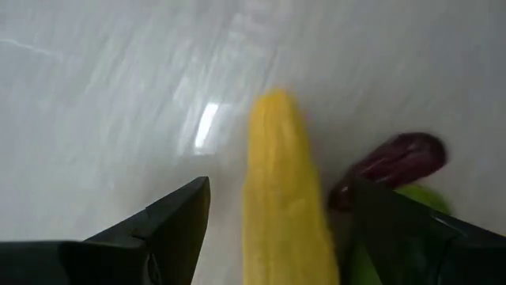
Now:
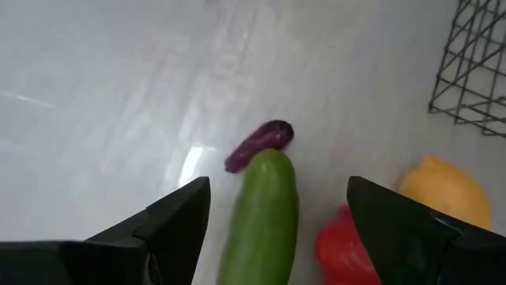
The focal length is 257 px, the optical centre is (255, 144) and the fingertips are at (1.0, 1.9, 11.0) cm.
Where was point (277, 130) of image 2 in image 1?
[426, 151]
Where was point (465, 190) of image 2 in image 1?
out of view
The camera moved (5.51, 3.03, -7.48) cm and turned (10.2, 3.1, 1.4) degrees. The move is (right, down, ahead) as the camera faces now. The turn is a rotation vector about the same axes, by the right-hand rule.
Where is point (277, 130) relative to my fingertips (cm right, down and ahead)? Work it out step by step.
Same point in image 1: (426, 151)
Lens distortion: small
With the camera's turn undone = (426, 151) rotated by (-10.2, -3.1, -1.4) degrees = (410, 192)
Shift in x = 410 - 277 = 133 px
Pixels from centre = 410 - 255 = 155 px
Depth = (focal length * move right - pixels from centre * move ahead) / shift = (257 * 5.51 - 155 * (-7.48)) / 133 = (1416.07 - (-1159.4)) / 133 = 2575.47 / 133 = 19.4 cm
Right of the camera = (x - centre x) * depth / focal length = (277 - 255) * 19.4 / 257 = 1.7 cm
Down from the camera = (y - centre y) * depth / focal length = (130 - 144) * 19.4 / 257 = -1.1 cm
Offset = (right, down, depth) - fingertips = (1.7, -1.1, 19.4) - (1.0, 1.9, 11.0) = (0.7, -3.0, 8.4) cm
Between the fingers? no
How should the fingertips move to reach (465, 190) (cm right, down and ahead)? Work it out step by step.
Same point in image 1: out of view, so can't triangulate
Depth by eye: about 16.3 cm
Right of the camera: about 13.5 cm
Down from the camera: about 2.9 cm
Offset = (right, down, depth) - fingertips = (13.5, 2.9, 16.3) - (1.0, 1.9, 11.0) = (12.5, 1.0, 5.3) cm
Between the fingers? no
